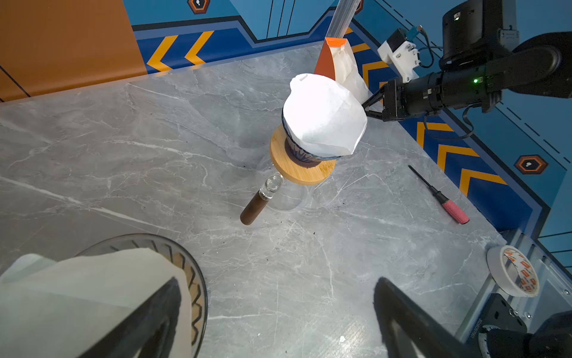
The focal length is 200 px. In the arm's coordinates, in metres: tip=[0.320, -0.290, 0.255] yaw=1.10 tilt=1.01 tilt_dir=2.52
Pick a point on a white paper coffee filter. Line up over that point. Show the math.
White paper coffee filter: at (324, 113)
Where the gripper would land: (238, 297)
Offset right in the picture: about 0.072 m
Offset up in the picture: about 0.177 m
Picture right, in the arm's axes = (cos(yaw), sin(yaw)) = (cos(1.10), sin(1.10)) = (0.454, 0.891)
Picture up, in the arm's axes = (-sin(yaw), cos(yaw)) = (-0.891, 0.454)
Move = offset right * picture right + offset up * picture up = 0.072 * (0.454, 0.891) + 0.177 * (-0.891, 0.454) = (-0.125, 0.145) m
Goal = tip + move = (0.320, -0.290) + (-0.125, 0.145) = (0.195, -0.145) m
Length of the move = sqrt((-0.125)^2 + 0.145^2) = 0.191 m
Already lined up (within 0.02 m)? 0.191 >= 0.02, so no
